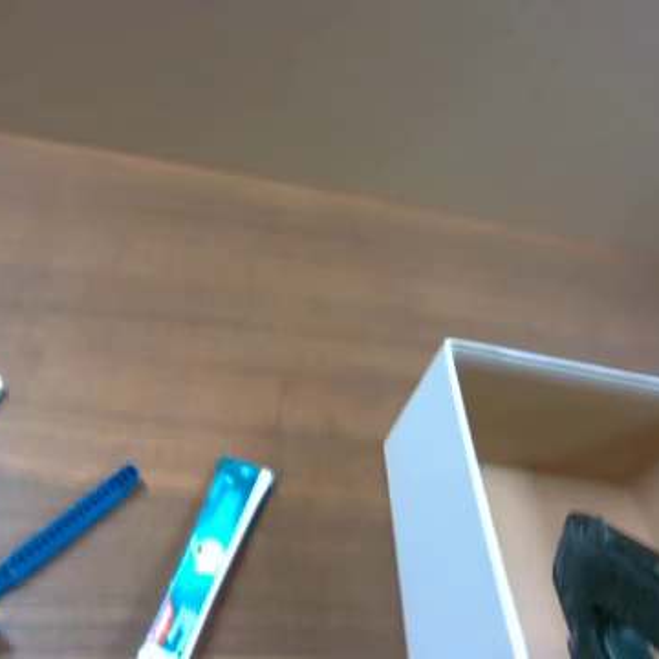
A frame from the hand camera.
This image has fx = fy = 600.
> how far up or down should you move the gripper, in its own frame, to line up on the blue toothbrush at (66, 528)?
The up/down move of the end effector in its own frame that lines it up with the blue toothbrush at (66, 528) is 15.3 centimeters down.
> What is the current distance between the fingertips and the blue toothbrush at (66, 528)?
The blue toothbrush at (66, 528) sits 24.4 centimeters from the gripper's fingertips.
